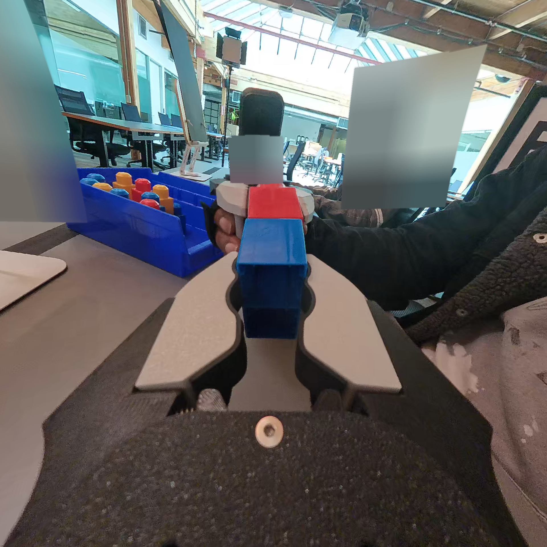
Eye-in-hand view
<question>How far away from the viewer does pixel (277, 209) sit?</question>
<answer>13.5 centimetres</answer>
<question>Give me the depth of pixel (2, 400).</question>
<answer>17.7 centimetres</answer>
<question>Based on this photo, what's the distance between the blue plastic block seen at (271, 254) and the grey tabletop seen at (97, 296)?</question>
<answer>29.3 centimetres</answer>
<question>Range to the blue plastic block seen at (271, 254)?</question>
<answer>10.5 centimetres</answer>
<question>Depth estimate for the grey tabletop seen at (97, 296), please.</question>
<answer>29.2 centimetres</answer>
<question>i need the depth for pixel (132, 352)</question>
<answer>7.0 centimetres</answer>
